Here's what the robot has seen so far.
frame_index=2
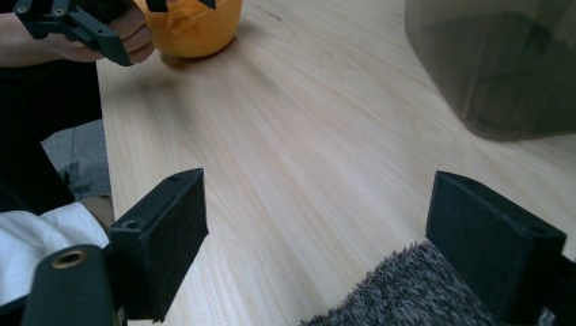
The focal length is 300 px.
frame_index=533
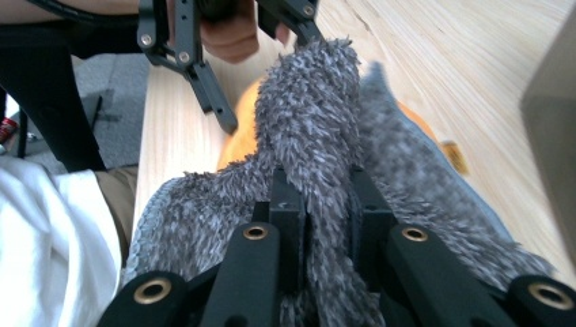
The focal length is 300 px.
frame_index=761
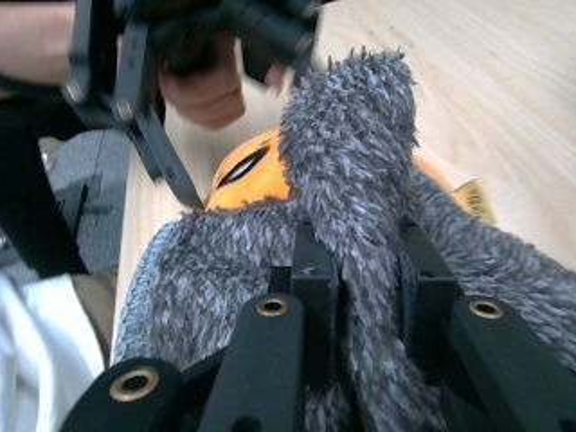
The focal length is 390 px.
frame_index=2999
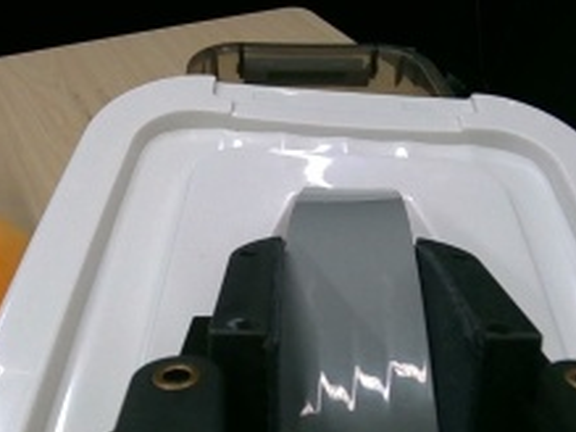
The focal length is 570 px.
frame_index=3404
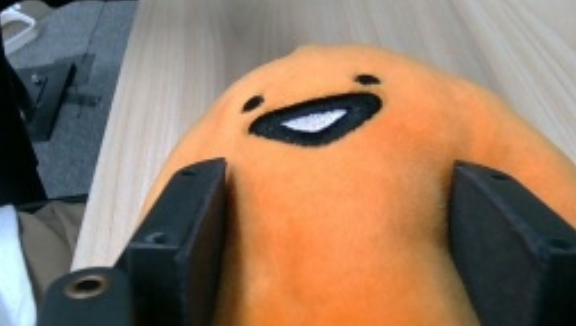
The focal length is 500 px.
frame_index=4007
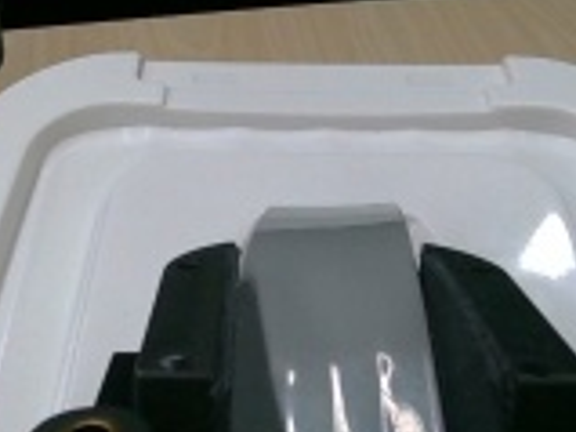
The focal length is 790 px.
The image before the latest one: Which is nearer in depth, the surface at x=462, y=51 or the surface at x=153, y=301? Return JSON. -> {"answer": "surface at x=153, y=301"}
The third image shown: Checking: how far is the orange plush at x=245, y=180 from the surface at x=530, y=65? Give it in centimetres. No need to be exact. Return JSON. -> {"answer_cm": 31}
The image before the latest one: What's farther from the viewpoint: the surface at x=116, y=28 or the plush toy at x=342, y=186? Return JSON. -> {"answer": "surface at x=116, y=28"}
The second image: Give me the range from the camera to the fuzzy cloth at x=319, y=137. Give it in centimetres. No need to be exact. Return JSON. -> {"answer_cm": 9}
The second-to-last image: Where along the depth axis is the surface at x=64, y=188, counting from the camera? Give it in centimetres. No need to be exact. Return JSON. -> {"answer_cm": 115}
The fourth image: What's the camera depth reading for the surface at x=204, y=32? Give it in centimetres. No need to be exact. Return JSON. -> {"answer_cm": 71}
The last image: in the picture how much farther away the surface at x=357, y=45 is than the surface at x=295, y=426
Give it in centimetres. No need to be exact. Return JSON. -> {"answer_cm": 47}
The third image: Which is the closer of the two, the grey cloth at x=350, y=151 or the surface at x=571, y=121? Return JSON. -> {"answer": "grey cloth at x=350, y=151"}
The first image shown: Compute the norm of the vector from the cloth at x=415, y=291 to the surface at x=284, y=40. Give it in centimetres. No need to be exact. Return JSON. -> {"answer_cm": 34}
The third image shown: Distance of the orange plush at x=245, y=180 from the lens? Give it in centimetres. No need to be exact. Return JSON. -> {"answer_cm": 17}
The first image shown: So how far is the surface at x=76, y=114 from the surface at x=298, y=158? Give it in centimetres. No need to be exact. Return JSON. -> {"answer_cm": 135}
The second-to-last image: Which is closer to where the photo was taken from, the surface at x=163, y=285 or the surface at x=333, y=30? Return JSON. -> {"answer": "surface at x=163, y=285"}
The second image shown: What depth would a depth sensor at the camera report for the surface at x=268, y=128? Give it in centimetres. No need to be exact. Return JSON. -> {"answer_cm": 10}
